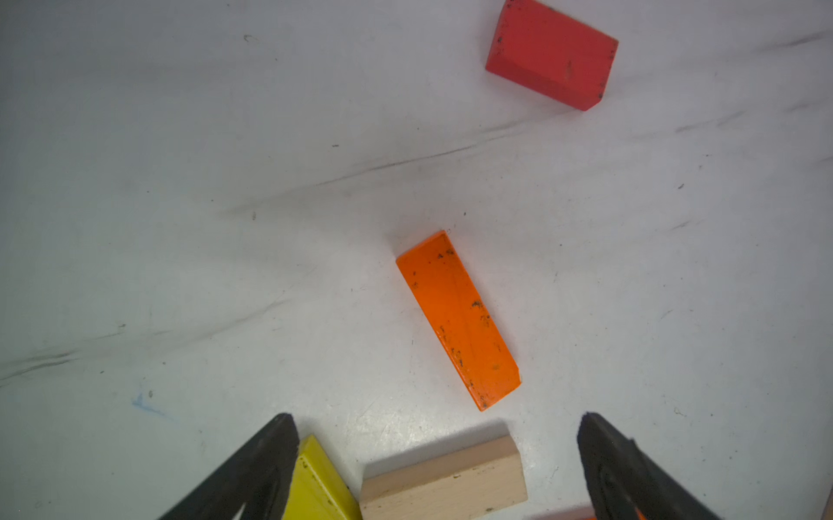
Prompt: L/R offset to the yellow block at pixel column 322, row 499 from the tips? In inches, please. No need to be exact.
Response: left 2 in

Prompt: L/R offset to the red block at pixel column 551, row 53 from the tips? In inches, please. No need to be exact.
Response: right 2 in

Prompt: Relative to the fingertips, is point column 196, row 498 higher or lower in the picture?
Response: lower

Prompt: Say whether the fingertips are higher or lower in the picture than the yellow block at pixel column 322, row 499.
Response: higher

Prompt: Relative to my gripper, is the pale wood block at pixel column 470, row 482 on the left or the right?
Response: right

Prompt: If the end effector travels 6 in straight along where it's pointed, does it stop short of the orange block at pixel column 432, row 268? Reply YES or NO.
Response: NO

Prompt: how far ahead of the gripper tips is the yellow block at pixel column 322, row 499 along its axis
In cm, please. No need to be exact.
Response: approx. 2 cm

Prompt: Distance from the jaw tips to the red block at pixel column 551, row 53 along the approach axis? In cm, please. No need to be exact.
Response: approx. 11 cm

